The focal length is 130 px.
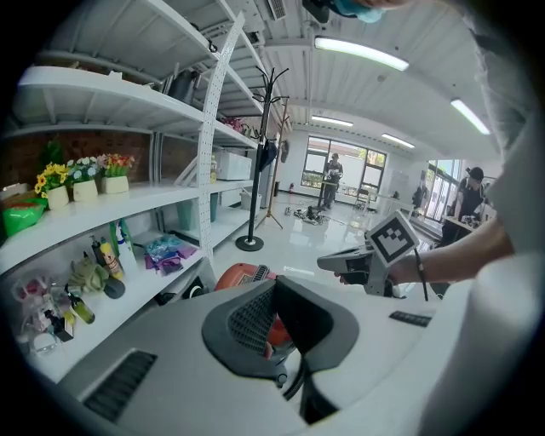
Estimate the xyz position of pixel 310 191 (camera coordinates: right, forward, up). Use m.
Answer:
(1.475, 5.014, 1.036)

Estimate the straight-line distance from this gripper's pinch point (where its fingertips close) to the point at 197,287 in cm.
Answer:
37.4

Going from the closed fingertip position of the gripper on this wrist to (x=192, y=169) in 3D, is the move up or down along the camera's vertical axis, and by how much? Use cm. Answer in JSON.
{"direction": "up", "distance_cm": 35.4}

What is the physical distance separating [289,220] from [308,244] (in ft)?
2.478

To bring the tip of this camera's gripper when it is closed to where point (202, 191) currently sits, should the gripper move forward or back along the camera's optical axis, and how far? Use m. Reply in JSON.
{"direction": "forward", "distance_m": 0.595}

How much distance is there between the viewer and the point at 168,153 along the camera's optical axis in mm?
917

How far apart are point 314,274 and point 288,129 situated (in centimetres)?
485.4

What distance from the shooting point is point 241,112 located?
127.2 cm

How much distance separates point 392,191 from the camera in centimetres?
397.5

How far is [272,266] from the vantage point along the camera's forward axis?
1051 mm

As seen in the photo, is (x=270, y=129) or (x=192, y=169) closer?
(x=192, y=169)

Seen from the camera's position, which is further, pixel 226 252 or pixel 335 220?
pixel 335 220

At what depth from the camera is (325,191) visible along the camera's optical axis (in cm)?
346.0

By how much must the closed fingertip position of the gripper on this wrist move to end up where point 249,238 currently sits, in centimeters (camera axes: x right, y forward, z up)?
(-25.1, 117.8, -17.2)

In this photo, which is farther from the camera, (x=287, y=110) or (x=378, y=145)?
(x=378, y=145)

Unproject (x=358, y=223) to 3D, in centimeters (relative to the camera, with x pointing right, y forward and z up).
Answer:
(195.8, 264.3, -15.5)

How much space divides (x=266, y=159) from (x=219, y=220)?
2.571ft

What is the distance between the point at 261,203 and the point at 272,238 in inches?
46.96

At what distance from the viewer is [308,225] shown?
2.100 meters

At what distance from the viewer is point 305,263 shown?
113.1cm

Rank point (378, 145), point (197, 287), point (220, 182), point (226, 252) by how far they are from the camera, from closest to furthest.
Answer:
point (197, 287) → point (220, 182) → point (226, 252) → point (378, 145)

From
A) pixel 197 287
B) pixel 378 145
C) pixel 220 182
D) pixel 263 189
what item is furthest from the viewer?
pixel 378 145

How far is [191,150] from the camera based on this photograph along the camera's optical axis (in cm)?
117.0

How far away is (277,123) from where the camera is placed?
3876mm

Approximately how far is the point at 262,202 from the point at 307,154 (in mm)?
3418

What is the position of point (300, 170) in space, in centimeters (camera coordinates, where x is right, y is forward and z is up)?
(103.8, 483.5, 181.6)

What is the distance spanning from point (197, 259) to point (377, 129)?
5.555 meters
